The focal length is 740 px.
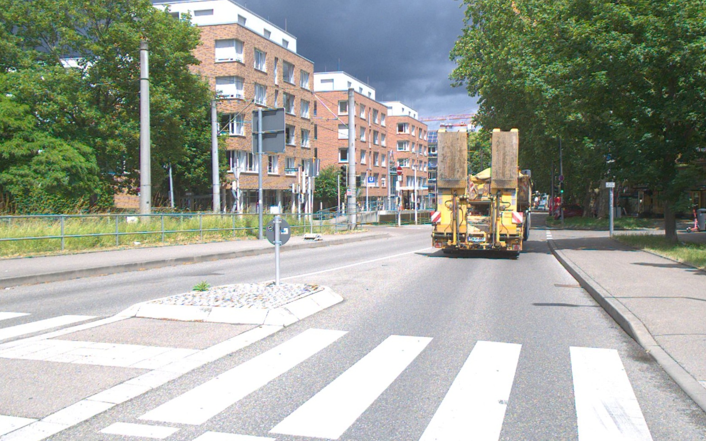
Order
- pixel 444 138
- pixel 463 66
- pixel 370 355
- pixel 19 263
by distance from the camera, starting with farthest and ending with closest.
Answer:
pixel 463 66 → pixel 444 138 → pixel 19 263 → pixel 370 355

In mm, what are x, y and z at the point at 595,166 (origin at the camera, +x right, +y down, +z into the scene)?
(8288, -1735, 24889)

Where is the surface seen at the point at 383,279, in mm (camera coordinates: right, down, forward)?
(622, 1141, 15076)

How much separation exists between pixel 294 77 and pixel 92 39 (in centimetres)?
3519

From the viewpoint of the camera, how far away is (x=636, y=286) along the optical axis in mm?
12428

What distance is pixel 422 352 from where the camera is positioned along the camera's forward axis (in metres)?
7.77

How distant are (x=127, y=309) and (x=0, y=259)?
7642mm

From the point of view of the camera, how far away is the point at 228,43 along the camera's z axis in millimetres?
57886

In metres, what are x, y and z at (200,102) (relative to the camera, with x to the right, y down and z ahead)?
(-9.10, -6.72, 44.03)

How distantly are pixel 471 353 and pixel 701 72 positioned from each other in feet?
48.8

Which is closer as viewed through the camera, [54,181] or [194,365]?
[194,365]

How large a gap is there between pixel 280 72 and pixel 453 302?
187 ft

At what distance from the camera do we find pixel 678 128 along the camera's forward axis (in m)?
22.4

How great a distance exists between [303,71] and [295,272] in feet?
192

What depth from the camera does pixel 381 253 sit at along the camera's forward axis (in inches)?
887

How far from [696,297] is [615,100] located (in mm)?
12370

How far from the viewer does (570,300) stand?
1195cm

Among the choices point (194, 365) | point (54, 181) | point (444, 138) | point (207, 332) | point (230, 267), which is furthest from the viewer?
point (54, 181)

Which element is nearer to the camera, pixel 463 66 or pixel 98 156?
pixel 98 156

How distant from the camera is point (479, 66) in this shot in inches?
1972

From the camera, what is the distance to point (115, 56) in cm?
3582

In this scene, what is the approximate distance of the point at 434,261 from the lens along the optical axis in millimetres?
19615

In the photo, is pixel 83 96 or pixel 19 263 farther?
pixel 83 96
